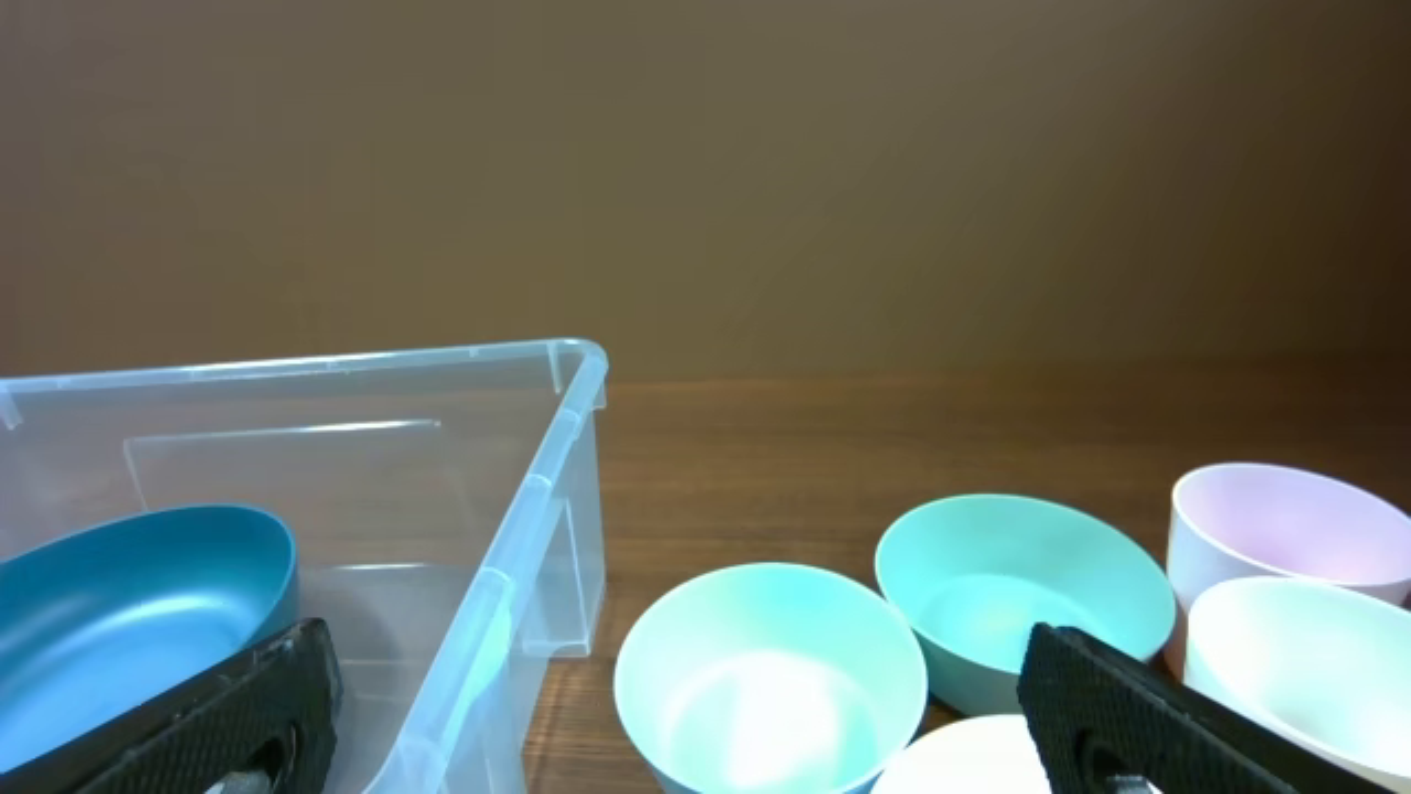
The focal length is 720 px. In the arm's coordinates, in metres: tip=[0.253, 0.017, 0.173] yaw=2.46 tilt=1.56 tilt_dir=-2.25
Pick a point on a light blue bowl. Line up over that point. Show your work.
Light blue bowl: pixel (772, 669)
Going straight down, the gripper lands: below the image
Gap right in the image ≈ 0.017 m
Gap up in the image ≈ 0.171 m
Image right, in the arm's axes = (cos(yaw), sin(yaw)) = (cos(2.46), sin(2.46)) = (-0.777, 0.630)
Image up, in the arm's axes = (-sin(yaw), cos(yaw)) = (-0.630, -0.777)
Move = gap right × image right + gap up × image up = 0.017 × (-0.777, 0.630) + 0.171 × (-0.630, -0.777) = (-0.121, -0.122) m
Goal = tip + move = (0.253, 0.017) + (-0.121, -0.122) = (0.132, -0.105) m
Distance to move = √((-0.121)² + (-0.122)²) = 0.172 m
Lined up already (within 0.02 m)? 0.172 ≥ 0.02, so no
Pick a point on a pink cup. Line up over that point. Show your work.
Pink cup: pixel (1266, 519)
Going straight down, the gripper lands: below the image
Gap right in the image ≈ 0.232 m
Gap up in the image ≈ 0.183 m
Image right, in the arm's axes = (cos(yaw), sin(yaw)) = (cos(2.46), sin(2.46)) = (-0.777, 0.630)
Image up, in the arm's axes = (-sin(yaw), cos(yaw)) = (-0.630, -0.777)
Move = gap right × image right + gap up × image up = 0.232 × (-0.777, 0.630) + 0.183 × (-0.630, -0.777) = (-0.296, 0.004) m
Goal = tip + move = (0.253, 0.017) + (-0.296, 0.004) = (-0.043, 0.021) m
Distance to move = √((-0.296)² + 0.004²) = 0.296 m
Lined up already (within 0.02 m)? 0.296 ≥ 0.02, so no
